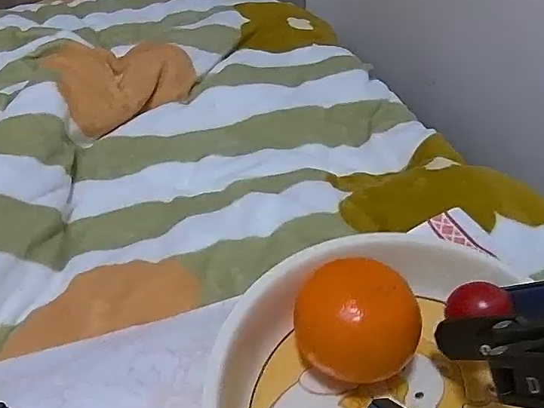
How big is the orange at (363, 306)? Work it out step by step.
True size ≈ 5.4 cm
Edges: (329, 375), (385, 265)
Size in pixels = √((385 − 329)² + (375 − 265)²) = 123 px
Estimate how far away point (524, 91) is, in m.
0.691
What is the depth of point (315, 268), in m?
0.259
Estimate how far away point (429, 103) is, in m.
0.903
